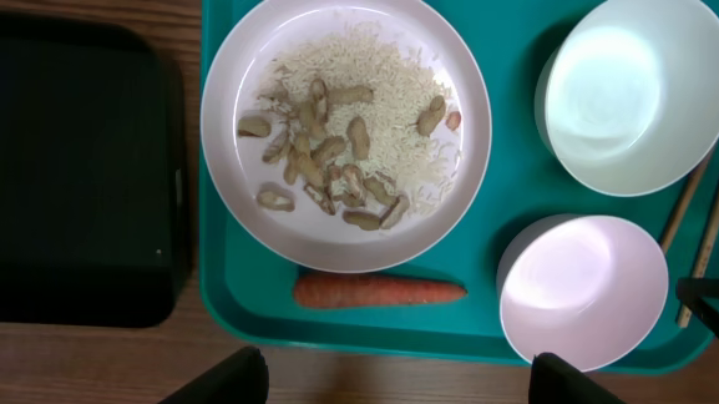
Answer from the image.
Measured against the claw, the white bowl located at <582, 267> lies right.
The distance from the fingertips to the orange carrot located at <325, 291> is twenty centimetres.
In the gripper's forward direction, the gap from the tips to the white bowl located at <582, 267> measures twenty centimetres.
